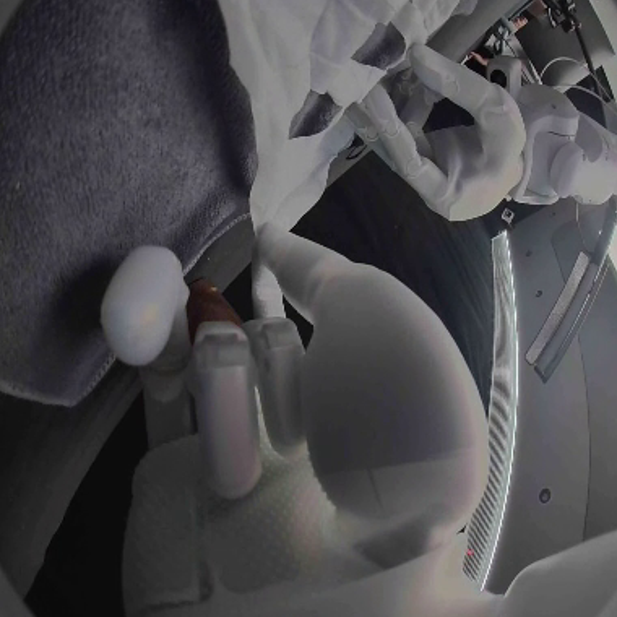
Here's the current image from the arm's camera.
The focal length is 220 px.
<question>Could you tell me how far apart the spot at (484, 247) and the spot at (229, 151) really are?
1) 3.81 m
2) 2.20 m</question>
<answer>2)</answer>
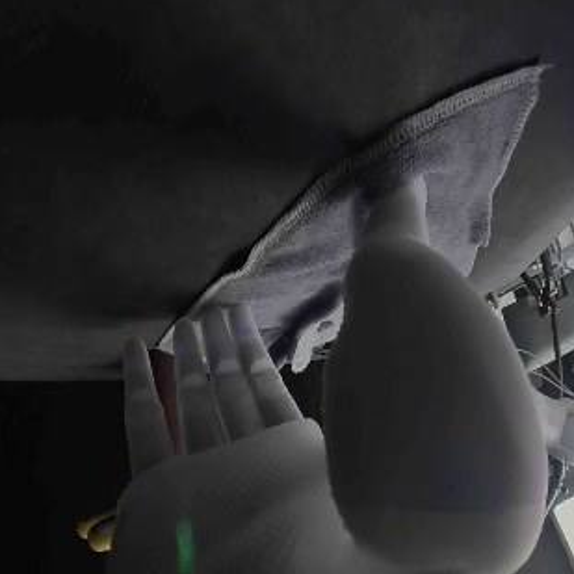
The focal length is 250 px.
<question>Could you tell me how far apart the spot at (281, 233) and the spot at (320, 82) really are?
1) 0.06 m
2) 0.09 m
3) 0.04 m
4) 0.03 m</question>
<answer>1)</answer>
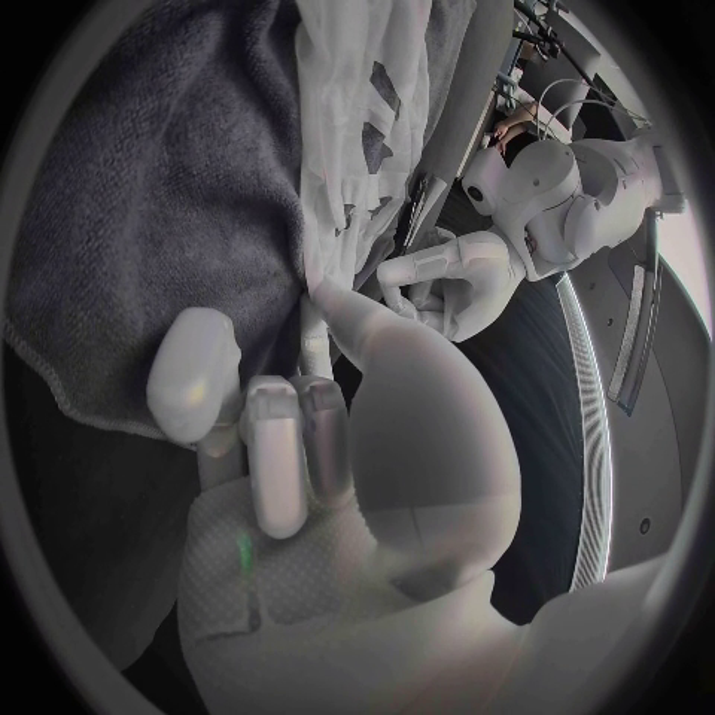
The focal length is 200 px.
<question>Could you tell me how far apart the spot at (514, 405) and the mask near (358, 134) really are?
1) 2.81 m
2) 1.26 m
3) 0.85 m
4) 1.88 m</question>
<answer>2)</answer>
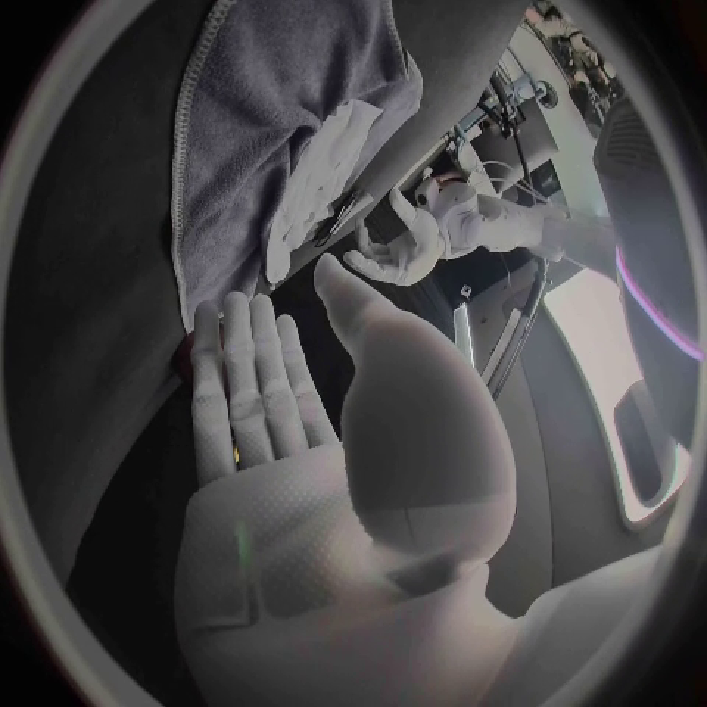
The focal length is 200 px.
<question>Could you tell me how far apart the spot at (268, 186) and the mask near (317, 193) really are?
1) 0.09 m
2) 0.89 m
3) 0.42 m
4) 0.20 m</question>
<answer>1)</answer>
